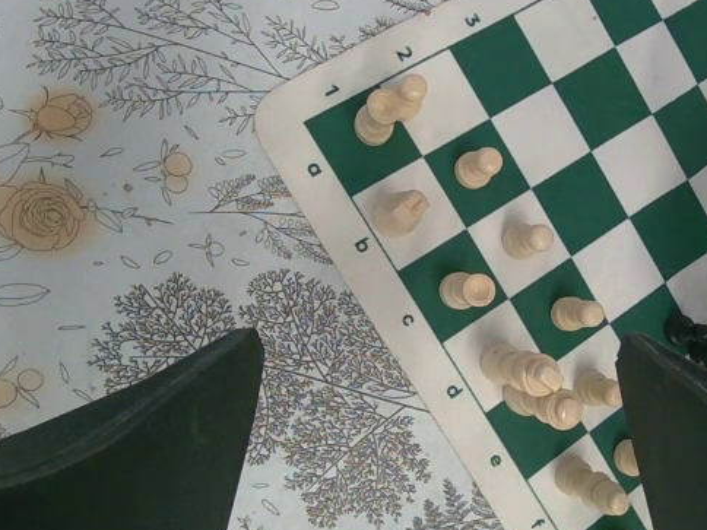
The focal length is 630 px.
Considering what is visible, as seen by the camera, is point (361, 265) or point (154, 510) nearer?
point (154, 510)

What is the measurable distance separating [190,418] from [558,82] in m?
0.240

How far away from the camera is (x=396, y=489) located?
0.876ft

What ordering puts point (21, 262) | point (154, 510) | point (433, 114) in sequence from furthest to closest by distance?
point (433, 114) > point (21, 262) > point (154, 510)

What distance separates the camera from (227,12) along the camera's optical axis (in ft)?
0.882

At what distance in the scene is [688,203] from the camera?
0.291 m

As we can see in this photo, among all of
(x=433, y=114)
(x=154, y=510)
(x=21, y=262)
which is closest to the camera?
(x=154, y=510)

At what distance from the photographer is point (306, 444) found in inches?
10.38

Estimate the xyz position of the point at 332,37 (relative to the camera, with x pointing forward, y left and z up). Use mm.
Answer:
(274, 8, 98)

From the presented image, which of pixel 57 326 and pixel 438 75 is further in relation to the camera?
pixel 438 75

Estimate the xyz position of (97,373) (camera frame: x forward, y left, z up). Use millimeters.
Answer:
(255, 96, -41)

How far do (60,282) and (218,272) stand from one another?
0.057m

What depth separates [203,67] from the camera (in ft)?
0.874

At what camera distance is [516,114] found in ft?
0.924

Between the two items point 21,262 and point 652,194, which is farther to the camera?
point 652,194

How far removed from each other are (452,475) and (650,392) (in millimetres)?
165

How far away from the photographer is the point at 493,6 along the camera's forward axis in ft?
0.929

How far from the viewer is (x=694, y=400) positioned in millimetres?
97

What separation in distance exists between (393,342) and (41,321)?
134 mm

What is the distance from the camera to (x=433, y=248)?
274 millimetres

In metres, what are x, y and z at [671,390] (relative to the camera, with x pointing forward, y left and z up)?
(0.108, -0.059, -0.023)

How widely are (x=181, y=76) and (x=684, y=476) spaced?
0.235 metres

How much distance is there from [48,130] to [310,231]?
10.4 cm
